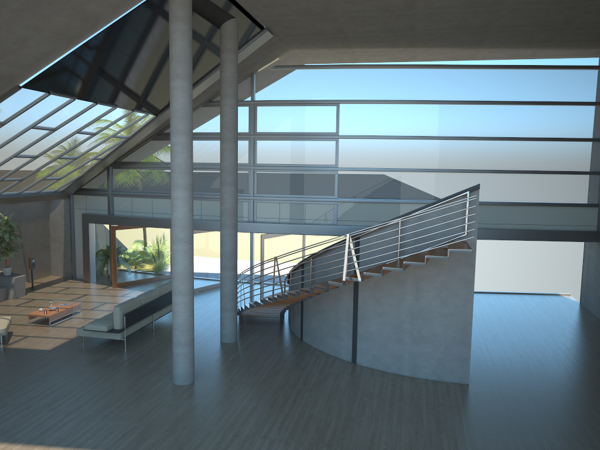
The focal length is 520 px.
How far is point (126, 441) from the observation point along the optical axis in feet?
24.0

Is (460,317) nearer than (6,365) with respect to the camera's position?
Yes

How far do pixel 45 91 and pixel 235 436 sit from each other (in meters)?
7.24

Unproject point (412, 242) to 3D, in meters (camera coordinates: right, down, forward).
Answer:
(2.06, 0.32, 9.50)

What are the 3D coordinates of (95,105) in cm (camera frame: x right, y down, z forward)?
(-454, -265, 1153)

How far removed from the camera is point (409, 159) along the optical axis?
1446 cm

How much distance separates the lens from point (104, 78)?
34.7 ft

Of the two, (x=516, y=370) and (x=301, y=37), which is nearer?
(x=516, y=370)

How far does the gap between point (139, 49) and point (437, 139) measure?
321 inches

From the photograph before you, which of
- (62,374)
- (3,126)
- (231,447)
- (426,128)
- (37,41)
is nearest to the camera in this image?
(231,447)

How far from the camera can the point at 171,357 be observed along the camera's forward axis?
1057cm

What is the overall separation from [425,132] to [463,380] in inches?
287

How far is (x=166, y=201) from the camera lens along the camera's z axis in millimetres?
15982

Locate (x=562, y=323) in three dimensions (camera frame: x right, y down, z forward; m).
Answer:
(6.76, 2.53, 13.40)

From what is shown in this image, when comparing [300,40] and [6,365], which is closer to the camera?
[6,365]

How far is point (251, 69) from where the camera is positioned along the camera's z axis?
14.4m

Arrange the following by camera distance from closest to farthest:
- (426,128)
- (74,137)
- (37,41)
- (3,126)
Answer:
1. (37,41)
2. (3,126)
3. (74,137)
4. (426,128)

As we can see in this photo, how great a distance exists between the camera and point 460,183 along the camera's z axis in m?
14.5

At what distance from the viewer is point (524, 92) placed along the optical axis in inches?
557

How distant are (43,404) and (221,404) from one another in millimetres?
2865

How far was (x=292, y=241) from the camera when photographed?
16.0 meters

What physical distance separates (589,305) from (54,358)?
13819mm

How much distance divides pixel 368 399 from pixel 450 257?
287cm
